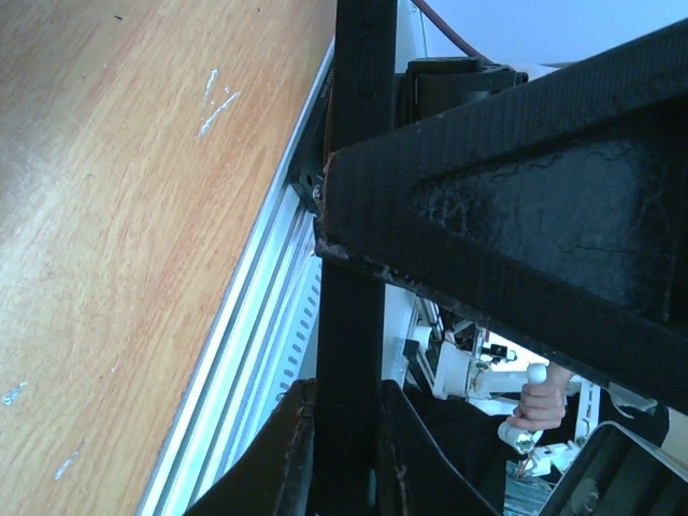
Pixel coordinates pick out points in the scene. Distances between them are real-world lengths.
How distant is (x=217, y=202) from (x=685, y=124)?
22.8cm

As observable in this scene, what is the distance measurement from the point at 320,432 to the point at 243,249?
21.6 centimetres

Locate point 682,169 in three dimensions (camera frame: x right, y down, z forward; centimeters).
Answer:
(5.4, -1.4, 6.6)

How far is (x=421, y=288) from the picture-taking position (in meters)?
0.070

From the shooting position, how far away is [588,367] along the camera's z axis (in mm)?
61

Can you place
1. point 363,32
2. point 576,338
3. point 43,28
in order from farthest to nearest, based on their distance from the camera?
point 43,28
point 363,32
point 576,338

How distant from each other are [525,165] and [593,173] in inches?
0.44

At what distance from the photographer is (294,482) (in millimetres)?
64

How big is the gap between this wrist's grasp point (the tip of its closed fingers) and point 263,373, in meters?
0.240

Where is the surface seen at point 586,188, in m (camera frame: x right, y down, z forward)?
(0.041, -0.011, 0.069)

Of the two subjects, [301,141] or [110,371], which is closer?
[110,371]

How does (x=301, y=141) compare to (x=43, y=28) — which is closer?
(x=43, y=28)

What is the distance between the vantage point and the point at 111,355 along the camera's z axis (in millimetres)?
197

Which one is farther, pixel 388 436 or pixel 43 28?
pixel 43 28

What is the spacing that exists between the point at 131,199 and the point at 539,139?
186 mm

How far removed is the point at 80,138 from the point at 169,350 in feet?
0.388

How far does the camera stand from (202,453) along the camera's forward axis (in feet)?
0.865

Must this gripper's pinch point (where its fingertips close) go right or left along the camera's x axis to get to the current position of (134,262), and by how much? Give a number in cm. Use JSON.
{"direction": "left", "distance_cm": 10.0}

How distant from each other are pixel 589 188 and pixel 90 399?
0.690 ft

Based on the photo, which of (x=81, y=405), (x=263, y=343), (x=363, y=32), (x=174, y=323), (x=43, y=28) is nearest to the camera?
(x=363, y=32)

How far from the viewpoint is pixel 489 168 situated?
0.227 ft

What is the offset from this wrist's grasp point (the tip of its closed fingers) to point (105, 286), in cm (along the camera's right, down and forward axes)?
(-10.7, -1.9, 9.5)

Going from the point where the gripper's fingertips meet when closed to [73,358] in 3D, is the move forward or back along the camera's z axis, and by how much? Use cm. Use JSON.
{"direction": "forward", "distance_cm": 8.4}

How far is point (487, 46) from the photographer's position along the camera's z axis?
2.081 feet

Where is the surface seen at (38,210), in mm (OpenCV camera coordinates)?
(-115, -17, 158)

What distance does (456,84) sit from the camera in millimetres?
297

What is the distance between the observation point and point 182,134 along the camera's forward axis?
0.221m
